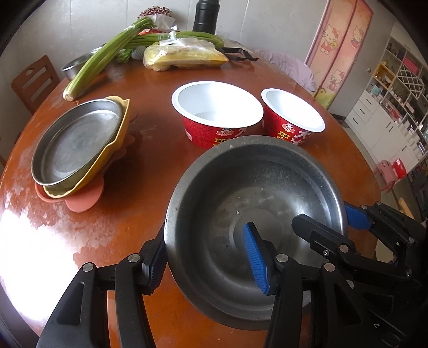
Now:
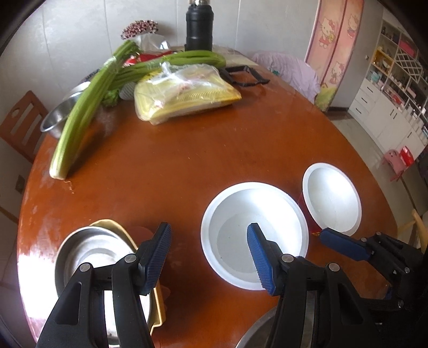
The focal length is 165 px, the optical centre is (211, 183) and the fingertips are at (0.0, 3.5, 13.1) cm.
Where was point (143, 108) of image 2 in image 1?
[150, 57]
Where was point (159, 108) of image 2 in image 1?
[162, 55]
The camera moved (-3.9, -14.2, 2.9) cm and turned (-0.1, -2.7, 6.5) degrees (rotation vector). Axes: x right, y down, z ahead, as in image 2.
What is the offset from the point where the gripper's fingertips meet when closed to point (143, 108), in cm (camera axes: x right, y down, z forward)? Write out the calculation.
Same point in image 1: (150, 57)
Lens distortion: too large to triangulate
Depth ≈ 26.9 cm
Right of the camera ≈ -12.7 cm
Down from the camera ≈ -14.0 cm
From the fingertips = (right, down, depth) - fingertips = (-12.7, -14.0, 26.9) - (0.0, 3.5, 13.1) = (-12.7, -17.5, 13.8) cm
If I closed now, would that point be between the fingertips? no
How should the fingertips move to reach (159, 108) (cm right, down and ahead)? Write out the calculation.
Same point in image 1: (162, 55)
Lens distortion: too large to triangulate
Depth ≈ 25.4 cm
Right of the camera ≈ -9.0 cm
Down from the camera ≈ -12.9 cm
From the fingertips = (right, down, depth) - fingertips = (-9.0, -12.9, 25.4) - (0.0, 3.5, 13.1) = (-9.0, -16.4, 12.3) cm
If I closed now, would that point be between the fingertips? no
